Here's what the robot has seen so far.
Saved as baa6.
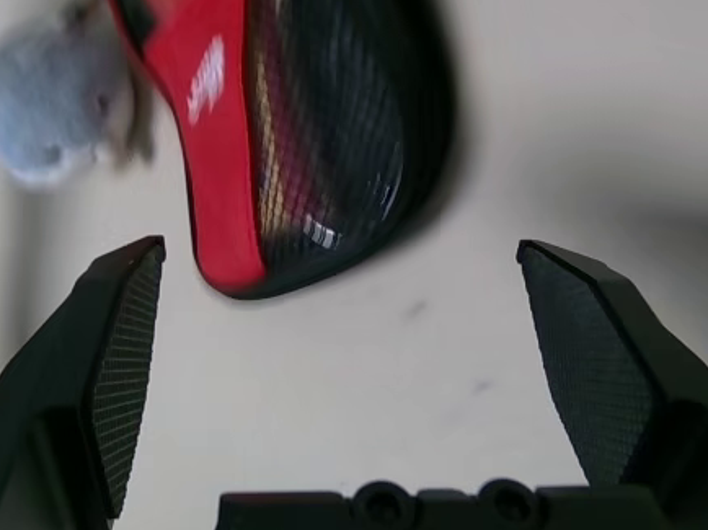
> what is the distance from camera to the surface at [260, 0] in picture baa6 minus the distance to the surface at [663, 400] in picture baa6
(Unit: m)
It's 0.127 m deeper.
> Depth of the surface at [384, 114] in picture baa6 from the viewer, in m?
Estimated at 0.189 m.
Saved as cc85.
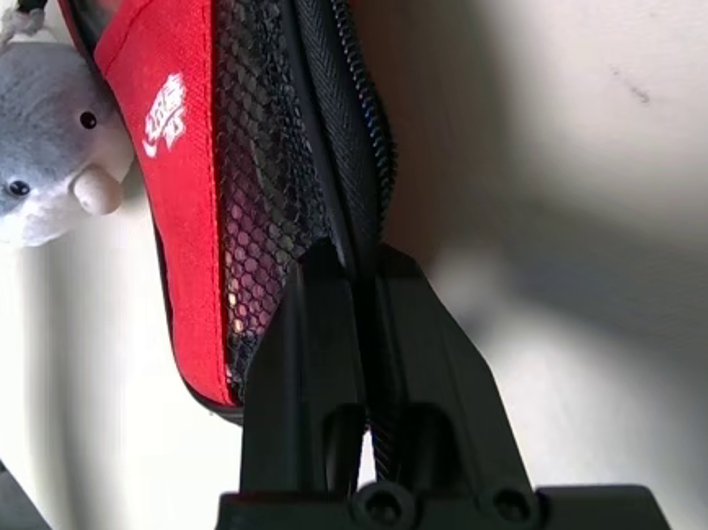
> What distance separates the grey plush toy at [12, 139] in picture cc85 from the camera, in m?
Depth: 0.205 m.
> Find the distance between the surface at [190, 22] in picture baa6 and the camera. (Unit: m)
Approximately 0.239 m.
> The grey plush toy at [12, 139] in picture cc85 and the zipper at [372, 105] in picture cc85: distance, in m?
About 0.149 m apart.
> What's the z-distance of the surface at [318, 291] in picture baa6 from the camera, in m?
I'd estimate 0.242 m.
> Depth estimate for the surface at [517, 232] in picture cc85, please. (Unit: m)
I'd estimate 0.143 m.
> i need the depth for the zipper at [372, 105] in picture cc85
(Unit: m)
0.113 m from the camera.
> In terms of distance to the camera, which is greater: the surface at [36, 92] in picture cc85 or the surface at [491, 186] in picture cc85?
The surface at [36, 92] in picture cc85 is farther.
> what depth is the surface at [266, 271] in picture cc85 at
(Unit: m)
0.149 m from the camera.
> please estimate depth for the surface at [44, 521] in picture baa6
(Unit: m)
Somewhere near 0.079 m.
